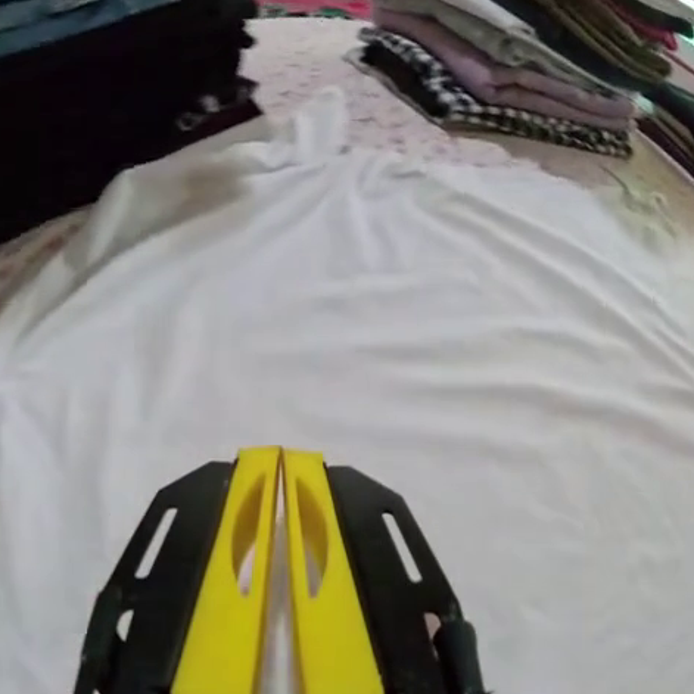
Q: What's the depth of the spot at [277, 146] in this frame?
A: Roughly 33.7 cm from the viewpoint.
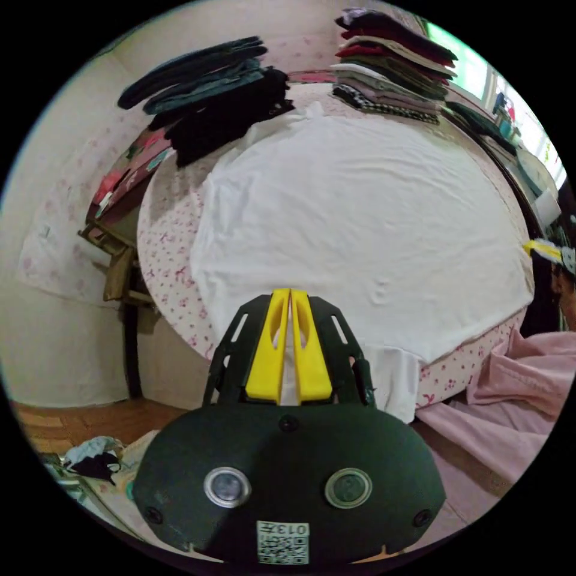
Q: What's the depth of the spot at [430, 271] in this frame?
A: Roughly 17.9 cm from the viewpoint.
